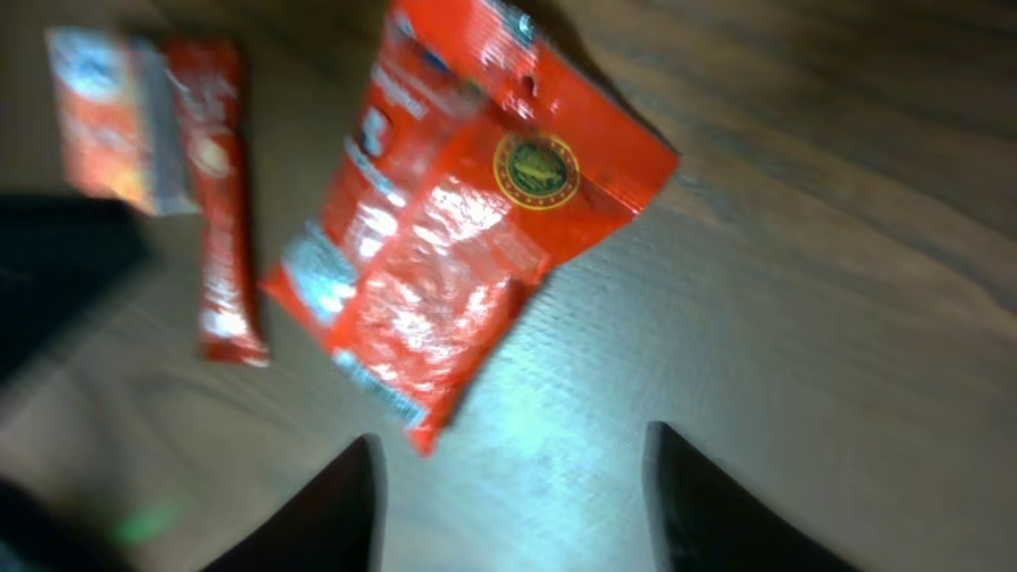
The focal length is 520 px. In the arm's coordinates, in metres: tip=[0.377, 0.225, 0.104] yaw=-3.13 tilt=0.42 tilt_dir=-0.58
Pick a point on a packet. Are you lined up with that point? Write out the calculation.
Packet: pixel (207, 72)
Spot straight below the gripper: (608, 320)
Gap right in the picture ~ -0.182 m
Gap up in the picture ~ 0.100 m
Picture right, in the arm's axes = (cos(yaw), sin(yaw)) = (cos(-3.13), sin(-3.13)) = (-1.000, -0.012)
Picture up, in the arm's axes = (-sin(yaw), cos(yaw)) = (0.012, -1.000)
Move = gap right * picture right + gap up * picture up = -0.182 * (-1.000, -0.012) + 0.100 * (0.012, -1.000) = (0.183, -0.098) m
Target = tip + move = (0.377, 0.225) + (0.183, -0.098) = (0.560, 0.127) m
Length of the move = sqrt(0.183**2 + (-0.098)**2) = 0.208 m
Lined up (within 0.02 m)? 0.208 >= 0.02, so no
